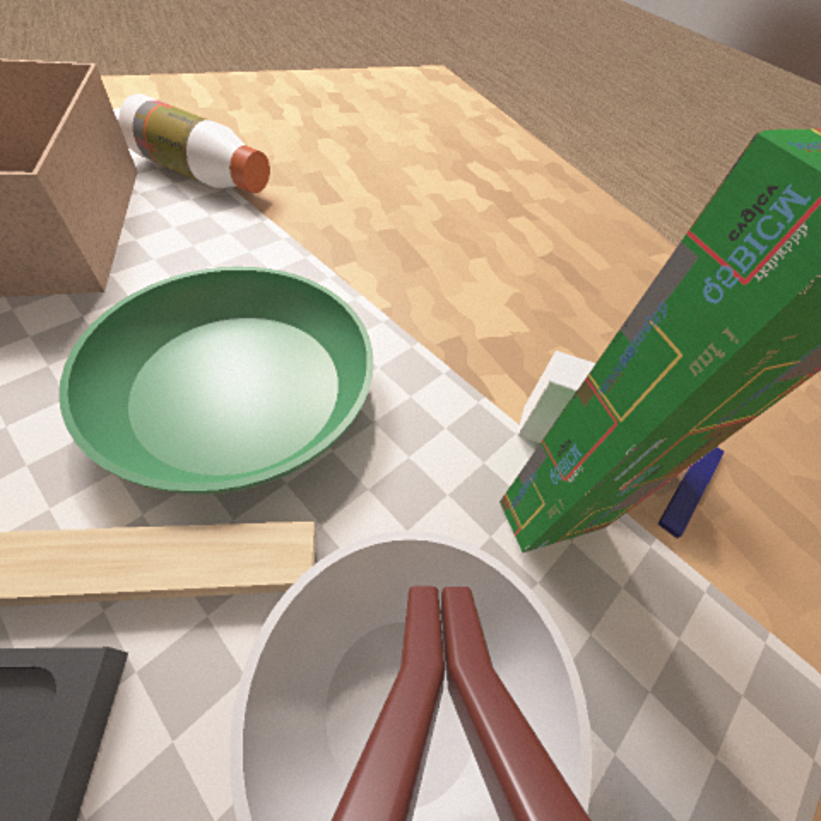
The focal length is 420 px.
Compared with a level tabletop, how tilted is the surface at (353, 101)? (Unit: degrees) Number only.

0

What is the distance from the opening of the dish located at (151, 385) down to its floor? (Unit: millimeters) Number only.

24

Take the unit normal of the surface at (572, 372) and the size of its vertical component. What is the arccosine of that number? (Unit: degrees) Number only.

0

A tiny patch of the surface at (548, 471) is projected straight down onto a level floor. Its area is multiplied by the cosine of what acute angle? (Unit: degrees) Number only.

90

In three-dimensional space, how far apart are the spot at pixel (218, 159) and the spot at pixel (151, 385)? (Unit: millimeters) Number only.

196

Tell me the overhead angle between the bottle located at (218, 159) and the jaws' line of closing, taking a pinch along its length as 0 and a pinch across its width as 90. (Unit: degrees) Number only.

28

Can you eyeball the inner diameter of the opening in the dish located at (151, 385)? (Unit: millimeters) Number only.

139

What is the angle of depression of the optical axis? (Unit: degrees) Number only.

54

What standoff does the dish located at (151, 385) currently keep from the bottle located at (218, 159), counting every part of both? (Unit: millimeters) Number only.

110

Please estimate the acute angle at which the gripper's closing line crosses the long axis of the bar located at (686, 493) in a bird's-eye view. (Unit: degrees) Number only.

48

